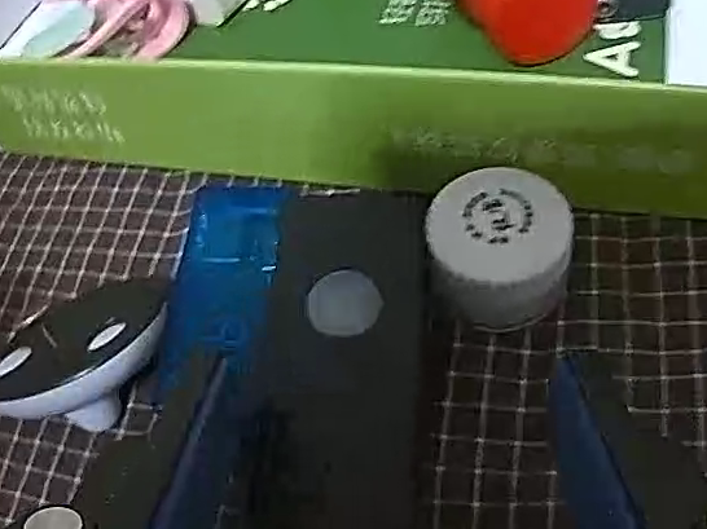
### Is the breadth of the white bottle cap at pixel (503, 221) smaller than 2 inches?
yes

